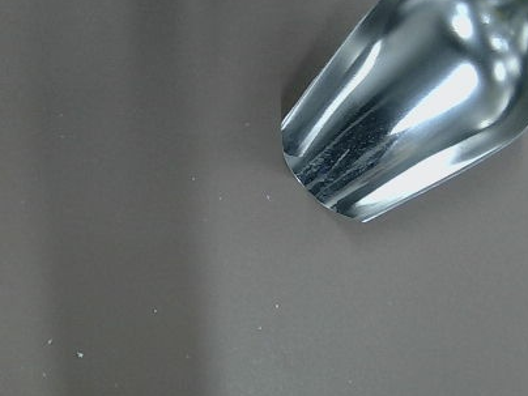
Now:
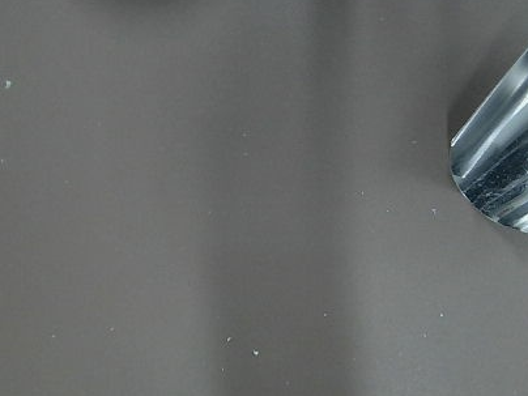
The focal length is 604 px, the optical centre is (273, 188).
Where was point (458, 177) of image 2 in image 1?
[292, 159]
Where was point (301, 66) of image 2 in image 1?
[123, 37]
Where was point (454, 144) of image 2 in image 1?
[287, 124]
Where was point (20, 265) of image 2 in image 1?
out of view
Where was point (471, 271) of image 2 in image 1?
[306, 259]
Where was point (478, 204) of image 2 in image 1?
[313, 190]
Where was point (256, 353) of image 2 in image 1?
[81, 355]
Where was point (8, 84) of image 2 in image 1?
out of view
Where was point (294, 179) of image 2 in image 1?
[119, 164]
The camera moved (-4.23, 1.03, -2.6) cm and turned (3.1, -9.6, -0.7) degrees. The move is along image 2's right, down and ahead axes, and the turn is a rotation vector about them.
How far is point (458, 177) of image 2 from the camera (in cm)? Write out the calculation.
In image 1: (292, 159)
Lens distortion: small
Without the rotation = (292, 159) rotated by (-3.1, 9.6, 0.7) degrees = (395, 192)
Parallax in x = 395 - 458 = -63 px
Pixels from centre = 395 - 273 = 122 px
Depth = (focal length * move right - pixels from centre * move ahead) / parallax = (604 * (-4.23) - 122 * (-2.6)) / (-63) = (-2554.92 - (-317.2)) / (-63) = -2237.72 / (-63) = 35.5 cm
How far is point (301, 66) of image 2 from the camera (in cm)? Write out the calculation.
In image 1: (123, 37)
Lens distortion: small
Without the rotation = (123, 37) rotated by (-3.1, 9.6, 0.7) degrees = (230, 74)
Parallax in x = 230 - 301 = -71 px
Pixels from centre = 230 - 273 = -43 px
Depth = (focal length * move right - pixels from centre * move ahead) / parallax = (604 * (-4.23) - (-43) * (-2.6)) / (-71) = (-2554.92 - 111.8) / (-71) = -2666.72 / (-71) = 37.6 cm
